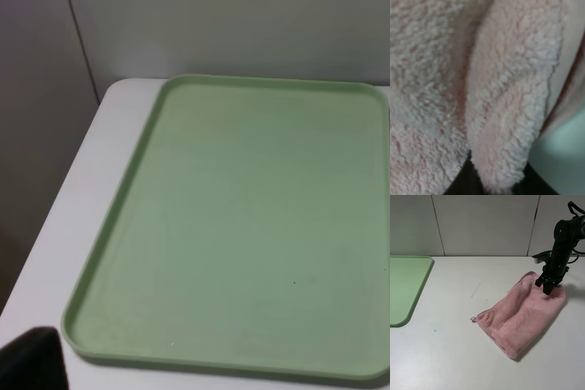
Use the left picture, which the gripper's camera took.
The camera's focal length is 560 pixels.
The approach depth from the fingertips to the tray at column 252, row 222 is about 38.4 centimeters.
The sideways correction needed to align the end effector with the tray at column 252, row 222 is 2.2 centimeters left.
